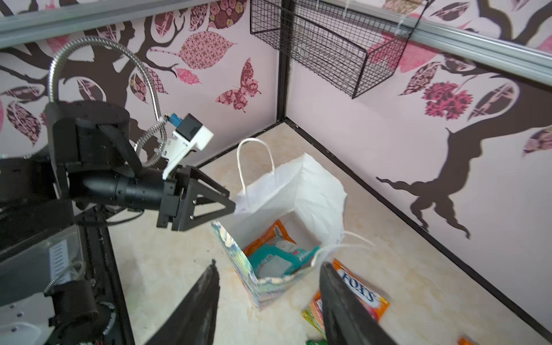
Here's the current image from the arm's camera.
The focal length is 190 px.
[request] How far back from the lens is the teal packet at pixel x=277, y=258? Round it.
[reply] Approx. 43 cm
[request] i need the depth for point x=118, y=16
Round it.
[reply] Approx. 37 cm
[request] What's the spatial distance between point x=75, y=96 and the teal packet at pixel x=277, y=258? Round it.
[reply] Approx. 56 cm
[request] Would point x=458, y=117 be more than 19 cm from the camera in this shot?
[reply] Yep
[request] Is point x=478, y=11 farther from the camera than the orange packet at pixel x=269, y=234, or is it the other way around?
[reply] The orange packet at pixel x=269, y=234
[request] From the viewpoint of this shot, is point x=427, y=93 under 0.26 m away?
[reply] Nope
